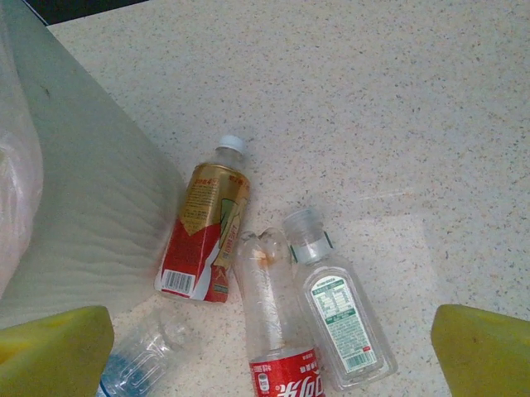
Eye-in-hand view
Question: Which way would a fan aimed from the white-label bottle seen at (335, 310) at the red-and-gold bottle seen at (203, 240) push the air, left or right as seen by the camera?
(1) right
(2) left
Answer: (2) left

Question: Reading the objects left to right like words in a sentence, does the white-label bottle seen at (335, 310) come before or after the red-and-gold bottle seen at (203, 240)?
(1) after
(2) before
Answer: (1) after

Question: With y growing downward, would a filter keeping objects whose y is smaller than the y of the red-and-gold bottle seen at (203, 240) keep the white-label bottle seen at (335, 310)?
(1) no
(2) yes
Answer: (1) no

